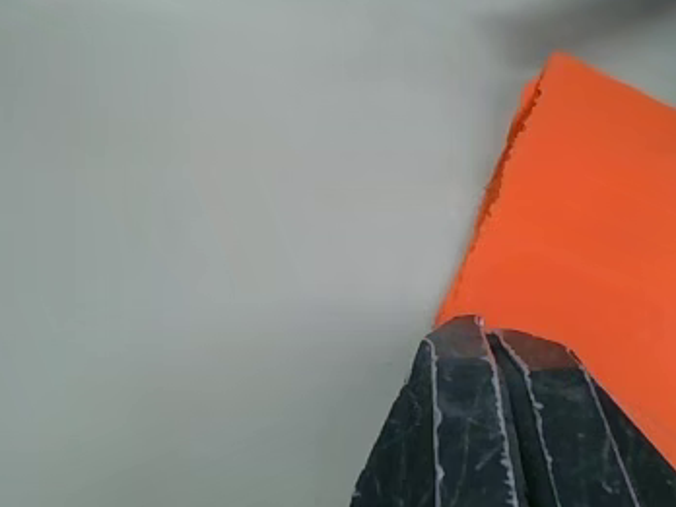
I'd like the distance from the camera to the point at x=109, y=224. 4.4 inches
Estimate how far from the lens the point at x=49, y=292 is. 4.1 inches
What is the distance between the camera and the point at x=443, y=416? 2.8 inches
